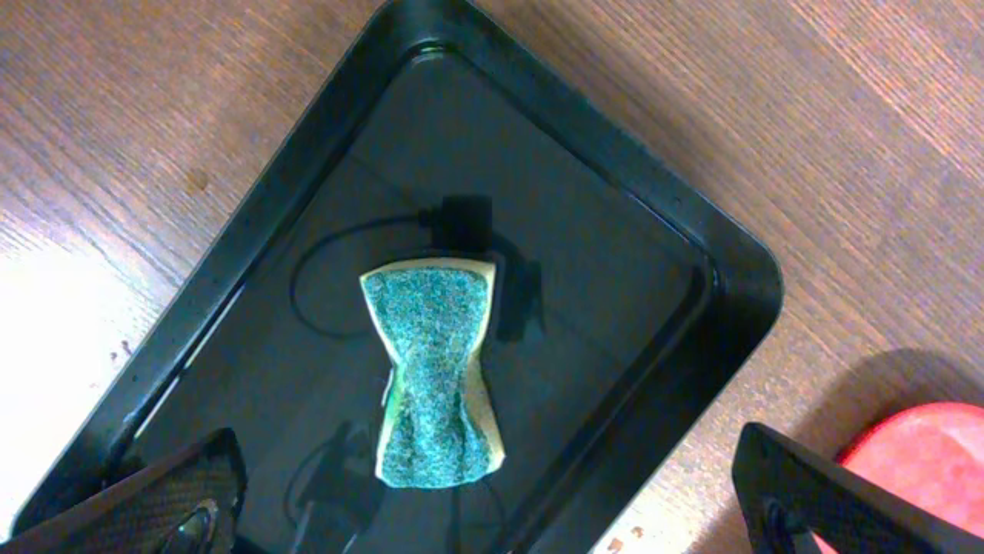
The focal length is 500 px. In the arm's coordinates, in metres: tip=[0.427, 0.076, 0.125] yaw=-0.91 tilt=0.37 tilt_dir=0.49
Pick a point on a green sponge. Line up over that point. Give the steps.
Green sponge: at (437, 373)
Where the gripper would land: (472, 340)
Error right in the image: about -0.013 m
Error up in the image: about -0.012 m
Image right, in the arm's axes = (cos(yaw), sin(yaw)) = (cos(-0.91), sin(-0.91)) = (0.614, -0.790)
Image up, in the arm's axes = (-sin(yaw), cos(yaw)) = (0.790, 0.614)
Move = error right * image right + error up * image up = -0.013 * (0.614, -0.790) + (-0.012) * (0.790, 0.614) = (-0.017, 0.003) m
New position = tip + move = (0.427, 0.076) + (-0.017, 0.003) = (0.410, 0.079) m
Distance to move = sqrt((-0.017)^2 + 0.003^2) = 0.017 m
Lined up already (within 0.02 m)? 0.017 < 0.02, so yes
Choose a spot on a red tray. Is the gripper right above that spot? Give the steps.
Red tray: at (923, 447)
Where the gripper would land: (472, 340)
Error right in the image: about 0.228 m
Error up in the image: about -0.062 m
Image right, in the arm's axes = (cos(yaw), sin(yaw)) = (cos(-0.91), sin(-0.91)) = (0.614, -0.790)
Image up, in the arm's axes = (-sin(yaw), cos(yaw)) = (0.790, 0.614)
Move = error right * image right + error up * image up = 0.228 * (0.614, -0.790) + (-0.062) * (0.790, 0.614) = (0.091, -0.218) m
New position = tip + move = (0.427, 0.076) + (0.091, -0.218) = (0.518, -0.142) m
Distance to move = sqrt(0.091^2 + (-0.218)^2) = 0.236 m
Lined up (within 0.02 m)? 0.236 >= 0.02, so no
